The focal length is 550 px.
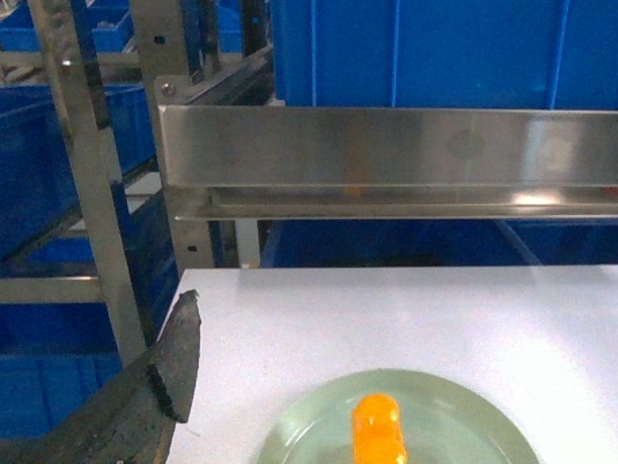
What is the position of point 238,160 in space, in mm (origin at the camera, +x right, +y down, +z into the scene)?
(-58, -61, 470)

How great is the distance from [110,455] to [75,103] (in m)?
0.556

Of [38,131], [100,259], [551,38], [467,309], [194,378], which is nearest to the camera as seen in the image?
[194,378]

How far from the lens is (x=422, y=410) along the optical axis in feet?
1.301

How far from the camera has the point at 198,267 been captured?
69.4cm

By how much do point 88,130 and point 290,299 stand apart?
27.3 centimetres

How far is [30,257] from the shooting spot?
2.773 feet

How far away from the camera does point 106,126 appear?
0.600 metres

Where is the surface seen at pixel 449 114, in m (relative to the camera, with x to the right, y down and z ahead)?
(0.117, -0.098, 0.445)

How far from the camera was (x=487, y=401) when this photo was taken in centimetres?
37.8

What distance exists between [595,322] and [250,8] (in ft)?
3.135

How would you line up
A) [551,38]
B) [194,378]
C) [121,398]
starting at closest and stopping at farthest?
[121,398]
[194,378]
[551,38]

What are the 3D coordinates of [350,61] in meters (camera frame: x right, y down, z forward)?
(0.035, -0.139, 0.444)

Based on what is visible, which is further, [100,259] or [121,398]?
[100,259]

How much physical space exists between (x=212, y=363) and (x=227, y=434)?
0.076 metres

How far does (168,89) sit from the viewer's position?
1.890ft

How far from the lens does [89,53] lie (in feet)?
1.850

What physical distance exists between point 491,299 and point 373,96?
22.4 cm

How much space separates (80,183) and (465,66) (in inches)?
16.43

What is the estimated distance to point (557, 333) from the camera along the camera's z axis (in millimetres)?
470

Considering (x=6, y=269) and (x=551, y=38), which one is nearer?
(x=551, y=38)

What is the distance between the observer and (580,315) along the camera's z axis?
489 mm

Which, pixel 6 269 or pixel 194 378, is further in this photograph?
pixel 6 269
